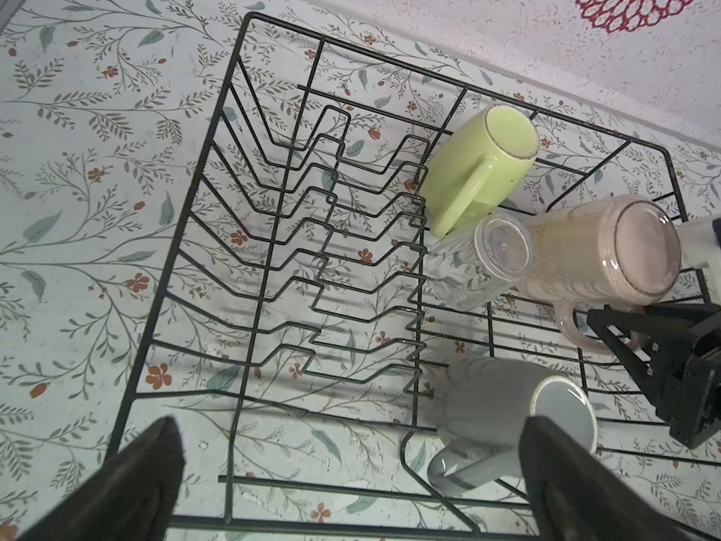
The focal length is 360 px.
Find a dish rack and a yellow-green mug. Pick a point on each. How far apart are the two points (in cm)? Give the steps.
Dish rack: at (298, 343), depth ≈ 32.3 cm
Yellow-green mug: at (482, 161), depth ≈ 30.9 cm
Gap across the image ≈ 21.8 cm
Depth gap = 32.3 - 30.9 = 1.4 cm
Total distance = √(gap across the image² + depth gap²) = √(21.8² + 1.4²) = 21.8 cm
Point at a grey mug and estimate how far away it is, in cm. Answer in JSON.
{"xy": [496, 390], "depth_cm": 25.7}
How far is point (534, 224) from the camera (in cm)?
34.2
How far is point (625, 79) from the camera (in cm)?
57.6
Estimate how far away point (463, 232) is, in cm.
33.0
